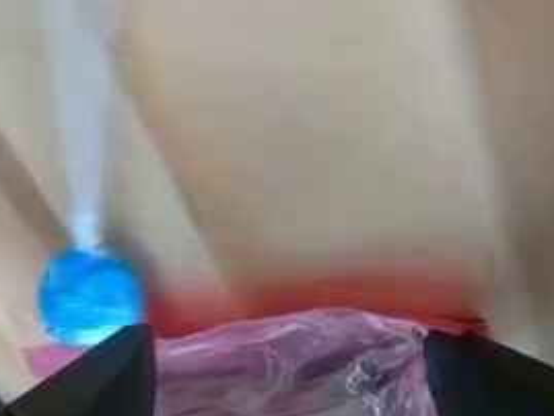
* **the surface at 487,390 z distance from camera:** 89 millimeters.
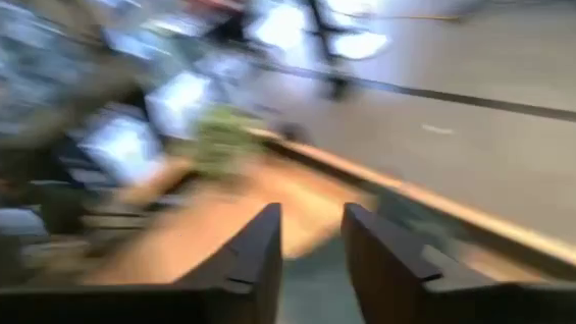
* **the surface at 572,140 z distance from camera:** 1447 millimeters.
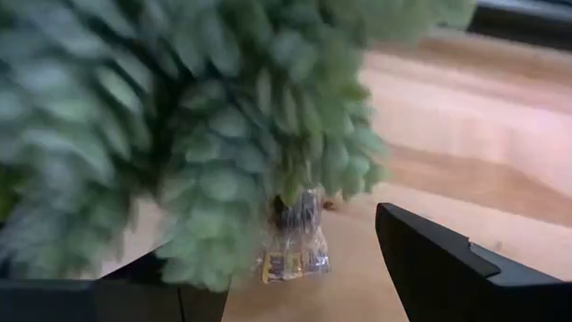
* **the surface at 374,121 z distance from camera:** 151 millimeters.
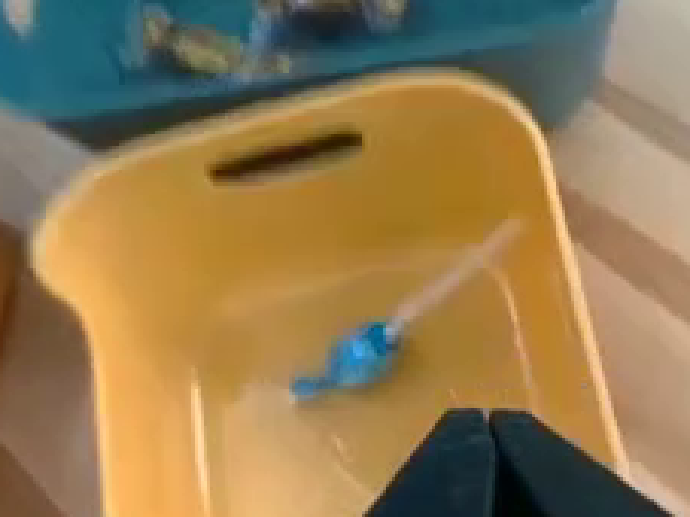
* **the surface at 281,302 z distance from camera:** 334 millimeters.
